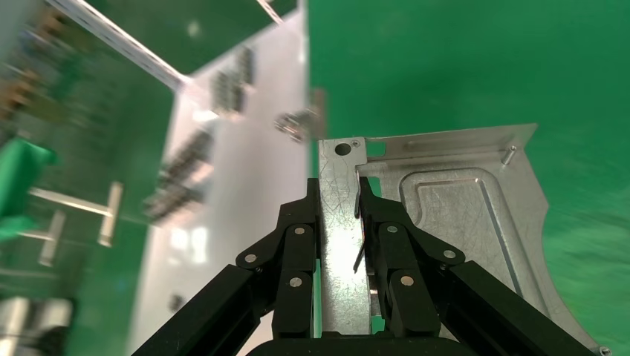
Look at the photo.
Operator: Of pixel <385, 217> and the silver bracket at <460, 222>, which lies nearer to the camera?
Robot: pixel <385, 217>
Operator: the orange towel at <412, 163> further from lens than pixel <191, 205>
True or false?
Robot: I can't spot any orange towel.
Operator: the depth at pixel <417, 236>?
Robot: Its depth is about 11.5 centimetres.
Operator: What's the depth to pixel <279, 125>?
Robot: I'd say 40.7 centimetres.
